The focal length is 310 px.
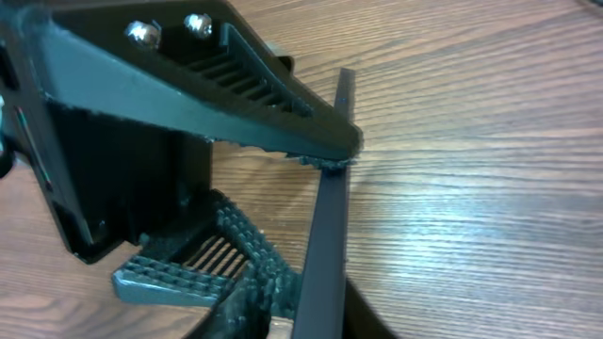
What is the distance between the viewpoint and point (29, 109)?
3.34 inches

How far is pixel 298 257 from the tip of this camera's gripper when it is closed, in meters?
0.181

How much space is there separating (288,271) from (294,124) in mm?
82

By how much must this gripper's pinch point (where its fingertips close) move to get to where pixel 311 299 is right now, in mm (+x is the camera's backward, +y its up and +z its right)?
(33, 8, 3)

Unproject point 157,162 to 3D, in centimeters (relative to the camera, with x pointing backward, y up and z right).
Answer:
(-13.1, 0.2, -6.1)

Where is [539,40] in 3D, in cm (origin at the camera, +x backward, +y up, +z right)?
(-27.6, 11.7, 21.9)

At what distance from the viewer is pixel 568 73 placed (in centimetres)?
25.7

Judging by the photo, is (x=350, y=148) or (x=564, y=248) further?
(x=564, y=248)

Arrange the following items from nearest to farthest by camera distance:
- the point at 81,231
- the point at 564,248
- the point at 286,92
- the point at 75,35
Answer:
the point at 75,35
the point at 286,92
the point at 81,231
the point at 564,248

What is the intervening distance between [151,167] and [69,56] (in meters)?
0.066

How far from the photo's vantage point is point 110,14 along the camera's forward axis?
73mm

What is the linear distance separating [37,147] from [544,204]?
0.299 metres

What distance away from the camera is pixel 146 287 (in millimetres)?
123

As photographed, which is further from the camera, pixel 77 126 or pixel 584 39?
pixel 584 39

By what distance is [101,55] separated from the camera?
67mm

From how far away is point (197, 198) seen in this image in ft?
0.527

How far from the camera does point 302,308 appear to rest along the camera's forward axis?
0.061 metres

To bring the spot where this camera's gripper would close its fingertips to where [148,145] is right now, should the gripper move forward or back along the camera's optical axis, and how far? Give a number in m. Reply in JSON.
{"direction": "forward", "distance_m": 0.027}

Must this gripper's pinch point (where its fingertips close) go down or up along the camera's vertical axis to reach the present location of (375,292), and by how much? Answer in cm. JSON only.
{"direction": "down", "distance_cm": 6.3}

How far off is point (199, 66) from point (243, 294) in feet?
0.216

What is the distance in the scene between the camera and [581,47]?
0.858ft

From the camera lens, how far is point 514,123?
0.255 m

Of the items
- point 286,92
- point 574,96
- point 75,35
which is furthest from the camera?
point 574,96

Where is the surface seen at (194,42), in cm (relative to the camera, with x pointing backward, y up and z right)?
(-9.5, 3.9, -3.2)

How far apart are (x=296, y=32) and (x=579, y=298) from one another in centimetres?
36.3

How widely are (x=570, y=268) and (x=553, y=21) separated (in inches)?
8.70
